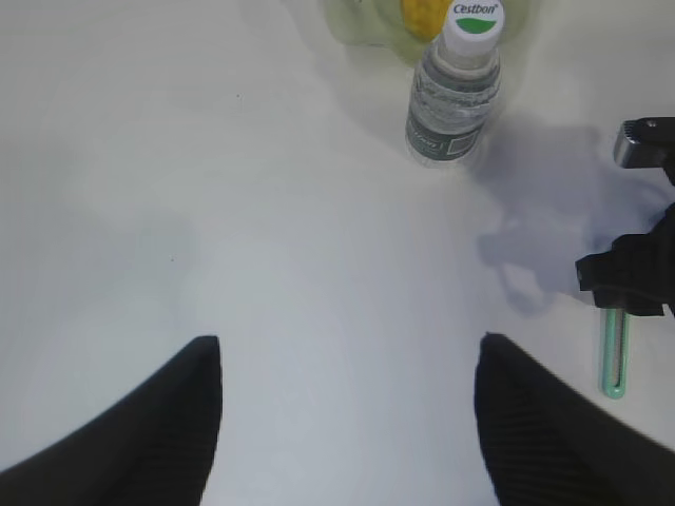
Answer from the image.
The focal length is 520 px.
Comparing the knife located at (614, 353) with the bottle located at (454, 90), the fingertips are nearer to the bottle.
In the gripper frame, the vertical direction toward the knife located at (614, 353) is down.
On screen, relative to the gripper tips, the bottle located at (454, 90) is higher.
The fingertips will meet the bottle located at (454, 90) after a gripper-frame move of 7.0 cm to the right, 4.1 cm up and 24.3 cm forward.
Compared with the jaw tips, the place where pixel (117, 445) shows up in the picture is lower.
